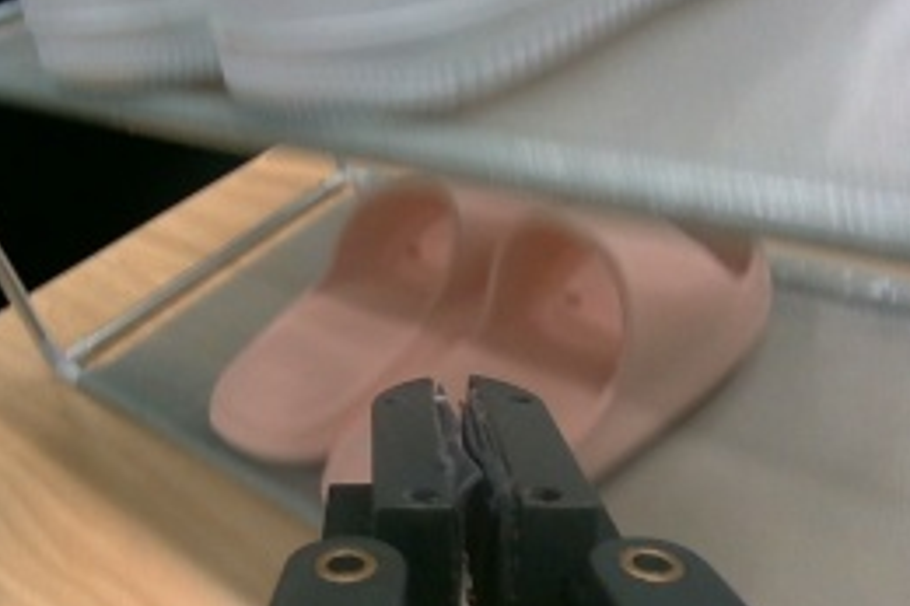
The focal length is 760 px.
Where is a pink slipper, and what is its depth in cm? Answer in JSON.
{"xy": [642, 320], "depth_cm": 30.4}
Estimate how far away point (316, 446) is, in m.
0.34
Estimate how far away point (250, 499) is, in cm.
35.7
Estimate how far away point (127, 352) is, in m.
0.47
